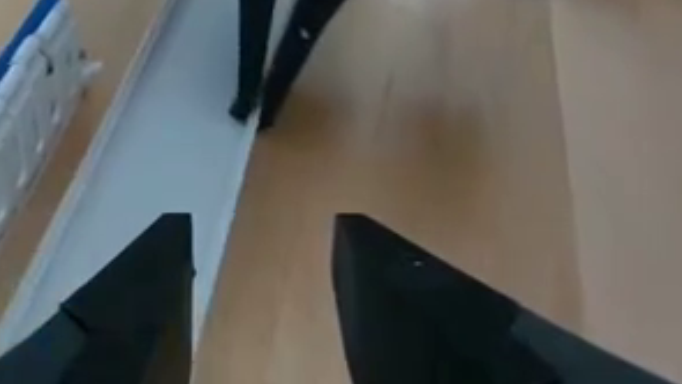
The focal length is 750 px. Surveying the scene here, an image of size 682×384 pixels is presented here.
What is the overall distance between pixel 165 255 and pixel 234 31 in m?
0.227

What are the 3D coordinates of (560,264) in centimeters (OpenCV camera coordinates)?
(6.6, 2.2, 25.0)

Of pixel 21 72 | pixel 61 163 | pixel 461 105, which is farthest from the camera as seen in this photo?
pixel 461 105

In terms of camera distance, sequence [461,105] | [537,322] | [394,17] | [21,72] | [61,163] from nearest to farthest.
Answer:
[537,322] < [21,72] < [61,163] < [461,105] < [394,17]

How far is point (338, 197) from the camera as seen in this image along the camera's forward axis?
0.826 feet

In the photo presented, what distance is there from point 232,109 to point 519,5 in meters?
0.156

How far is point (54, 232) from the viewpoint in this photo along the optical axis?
0.715 feet

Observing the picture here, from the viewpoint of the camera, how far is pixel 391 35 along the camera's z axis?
0.319m

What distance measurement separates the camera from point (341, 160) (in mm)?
264

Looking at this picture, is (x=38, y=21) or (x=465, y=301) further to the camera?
(x=38, y=21)

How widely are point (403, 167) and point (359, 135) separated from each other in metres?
0.020

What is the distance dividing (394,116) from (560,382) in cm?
22.2

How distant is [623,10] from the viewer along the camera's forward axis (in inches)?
14.30

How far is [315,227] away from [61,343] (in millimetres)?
176

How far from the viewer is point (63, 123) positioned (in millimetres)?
243

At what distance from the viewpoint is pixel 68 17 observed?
22.3 centimetres

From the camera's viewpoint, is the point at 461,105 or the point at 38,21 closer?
the point at 38,21

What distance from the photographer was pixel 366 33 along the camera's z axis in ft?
1.042

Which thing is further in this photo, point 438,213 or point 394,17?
point 394,17

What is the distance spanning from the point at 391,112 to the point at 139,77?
0.095 metres

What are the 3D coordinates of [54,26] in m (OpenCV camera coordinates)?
(-0.087, -0.050, 0.215)

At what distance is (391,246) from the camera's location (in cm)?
9.7

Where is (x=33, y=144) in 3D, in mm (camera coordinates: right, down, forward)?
(-95, -14, 219)
